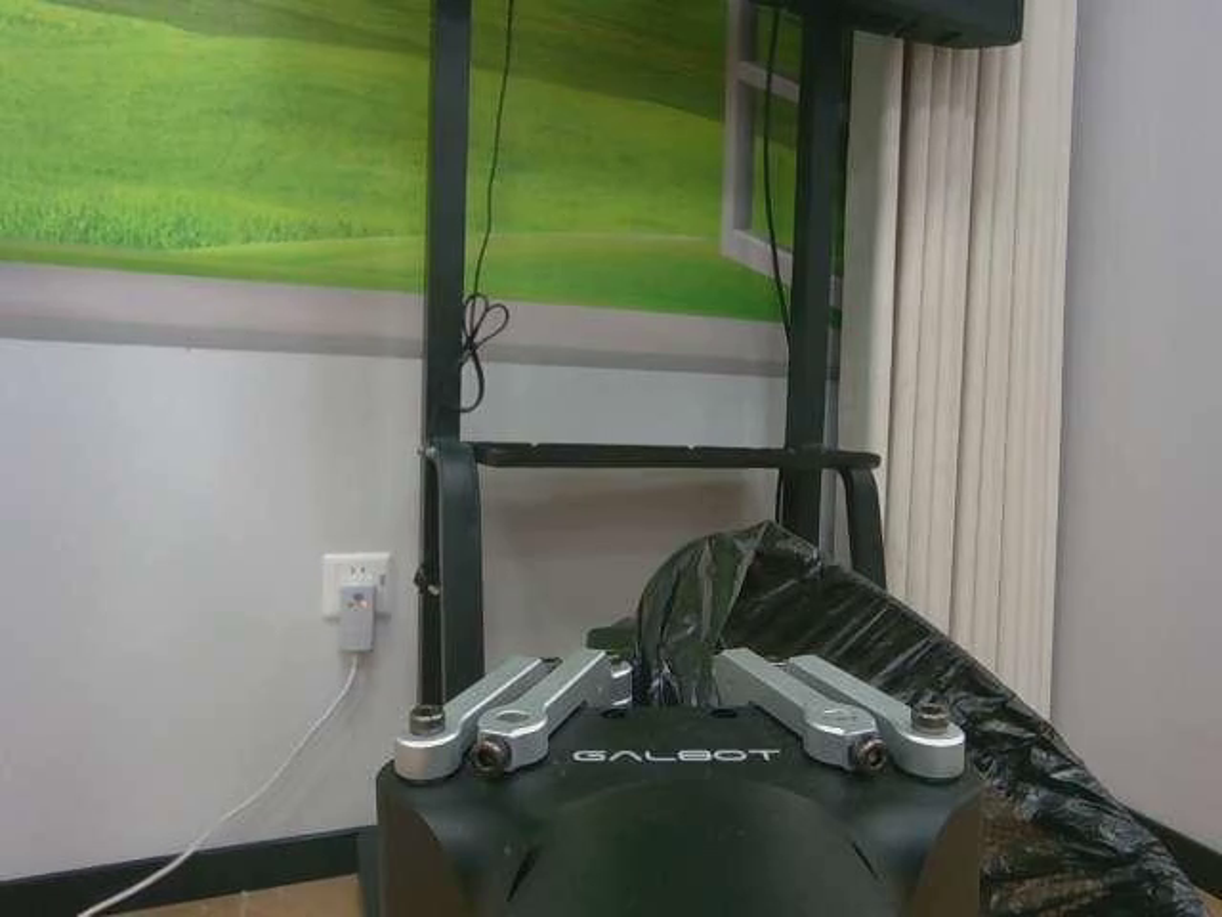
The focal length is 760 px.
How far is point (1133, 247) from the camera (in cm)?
113.2
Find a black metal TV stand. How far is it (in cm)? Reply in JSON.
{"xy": [451, 568], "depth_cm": 76.2}
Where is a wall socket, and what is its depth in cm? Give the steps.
Position in the image: (371, 568)
Edges: (324, 587), (392, 583)
Span in the image = sqrt((392 - 324)^2 + (587 - 583)^2) = 68 px
Actual span ≈ 8.6 cm
Distance from the camera = focal length * actual span / span in the image = 760 * 8.6 / 68 = 96.1 cm
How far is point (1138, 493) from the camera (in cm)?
113.2
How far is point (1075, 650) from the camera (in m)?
1.224
